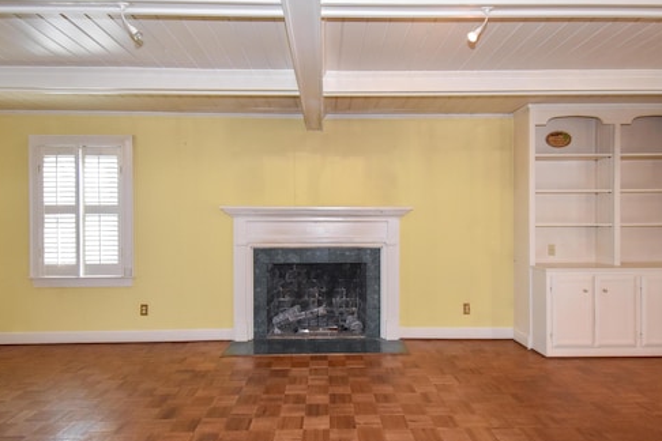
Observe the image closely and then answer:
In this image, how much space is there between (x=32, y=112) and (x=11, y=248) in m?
1.39

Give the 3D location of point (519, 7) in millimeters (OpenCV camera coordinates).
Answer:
(990, -1116, 2399)

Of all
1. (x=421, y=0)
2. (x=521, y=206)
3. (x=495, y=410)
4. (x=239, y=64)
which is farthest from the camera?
(x=521, y=206)

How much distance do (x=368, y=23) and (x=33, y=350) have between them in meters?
4.34

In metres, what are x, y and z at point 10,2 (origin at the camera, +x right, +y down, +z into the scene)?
(-1.66, -1.13, 2.42)

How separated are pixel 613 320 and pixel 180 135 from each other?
4552mm

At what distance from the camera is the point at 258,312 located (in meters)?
4.75

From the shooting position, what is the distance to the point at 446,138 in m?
4.80

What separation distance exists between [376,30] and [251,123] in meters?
2.21

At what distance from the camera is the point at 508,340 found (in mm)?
4697

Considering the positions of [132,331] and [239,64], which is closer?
[239,64]

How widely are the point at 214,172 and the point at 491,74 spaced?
282cm

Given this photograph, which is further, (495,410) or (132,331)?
(132,331)

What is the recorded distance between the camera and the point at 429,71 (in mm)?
3682

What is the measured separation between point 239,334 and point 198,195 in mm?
1499

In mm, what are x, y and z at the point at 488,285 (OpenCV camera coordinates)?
(1662, 683, 4778)

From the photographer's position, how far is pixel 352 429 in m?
2.73

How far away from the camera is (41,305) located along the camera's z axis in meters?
4.68

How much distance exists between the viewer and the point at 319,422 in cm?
283

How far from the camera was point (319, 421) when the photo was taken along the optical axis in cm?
285

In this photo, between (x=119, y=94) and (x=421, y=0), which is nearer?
(x=421, y=0)

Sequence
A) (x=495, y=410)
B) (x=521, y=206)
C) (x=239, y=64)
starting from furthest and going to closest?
1. (x=521, y=206)
2. (x=239, y=64)
3. (x=495, y=410)

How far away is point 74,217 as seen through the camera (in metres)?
4.63
